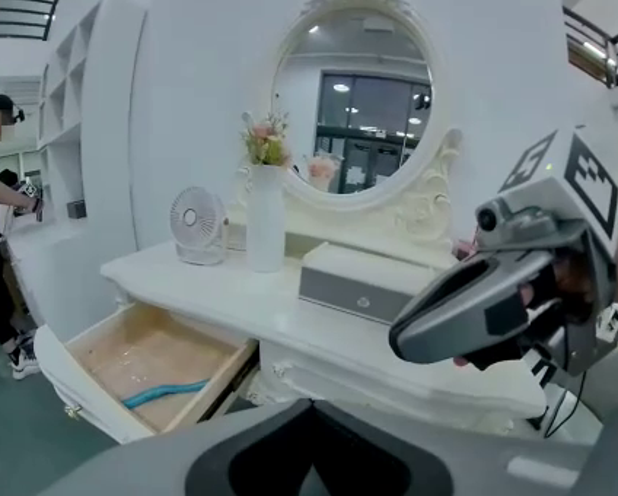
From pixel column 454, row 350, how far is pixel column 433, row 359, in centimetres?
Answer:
1.3 centimetres.
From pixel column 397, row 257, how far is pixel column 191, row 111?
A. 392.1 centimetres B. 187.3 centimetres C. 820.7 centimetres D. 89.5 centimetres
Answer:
D. 89.5 centimetres
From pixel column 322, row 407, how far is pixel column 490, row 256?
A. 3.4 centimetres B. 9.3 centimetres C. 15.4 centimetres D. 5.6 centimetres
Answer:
C. 15.4 centimetres
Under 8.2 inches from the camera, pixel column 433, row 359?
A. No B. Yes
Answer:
B. Yes
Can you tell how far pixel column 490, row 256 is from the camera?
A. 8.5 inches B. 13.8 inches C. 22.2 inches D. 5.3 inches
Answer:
D. 5.3 inches
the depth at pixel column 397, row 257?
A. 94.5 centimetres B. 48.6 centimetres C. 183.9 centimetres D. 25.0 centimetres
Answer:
B. 48.6 centimetres
